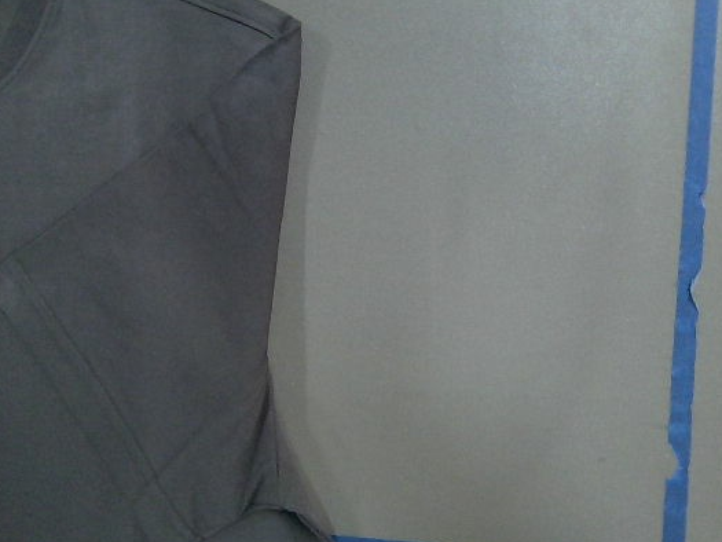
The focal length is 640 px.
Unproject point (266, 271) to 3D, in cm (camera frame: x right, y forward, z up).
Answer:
(-4.7, 31.5, 0.0)

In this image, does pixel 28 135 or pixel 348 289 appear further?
pixel 28 135

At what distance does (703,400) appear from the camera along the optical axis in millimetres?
286

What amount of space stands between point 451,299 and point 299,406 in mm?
92

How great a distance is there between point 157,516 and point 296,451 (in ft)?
0.25

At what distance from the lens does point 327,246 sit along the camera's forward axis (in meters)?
0.31

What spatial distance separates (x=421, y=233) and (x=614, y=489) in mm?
149

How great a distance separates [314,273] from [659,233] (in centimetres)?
16.2

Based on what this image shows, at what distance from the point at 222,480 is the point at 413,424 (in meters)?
0.10

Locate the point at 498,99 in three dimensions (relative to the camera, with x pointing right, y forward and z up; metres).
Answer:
(0.065, 0.303, 0.081)

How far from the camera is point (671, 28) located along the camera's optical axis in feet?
0.96

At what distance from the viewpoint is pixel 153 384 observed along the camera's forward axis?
0.32 m

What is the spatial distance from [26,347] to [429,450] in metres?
0.21

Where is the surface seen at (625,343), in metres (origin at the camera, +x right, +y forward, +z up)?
(0.122, 0.292, -0.033)

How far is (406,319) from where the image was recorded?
30.6cm

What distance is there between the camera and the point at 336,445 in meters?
0.31

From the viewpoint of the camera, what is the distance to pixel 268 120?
0.31 metres

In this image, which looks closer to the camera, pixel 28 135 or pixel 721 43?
pixel 721 43

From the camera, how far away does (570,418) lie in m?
0.29

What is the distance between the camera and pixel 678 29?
0.29 meters

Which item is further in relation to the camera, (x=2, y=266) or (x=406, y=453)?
(x=2, y=266)
